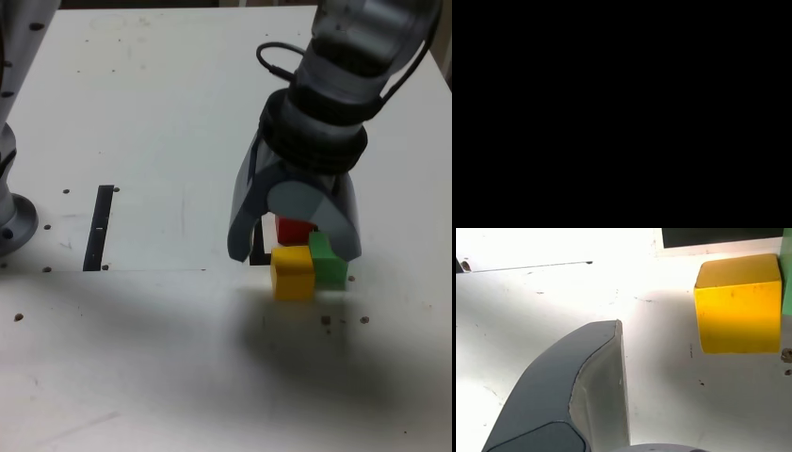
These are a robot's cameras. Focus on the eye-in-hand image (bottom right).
What's the range from the camera to the yellow cube at (739,305)?
A. 5.9 in
B. 3.7 in
C. 1.4 in
D. 2.3 in
Answer:
A
What's the grasp width for the yellow cube at (739,305)?
A. 1.0 in
B. 0.4 in
C. 0.6 in
D. 1.6 in
Answer:
D
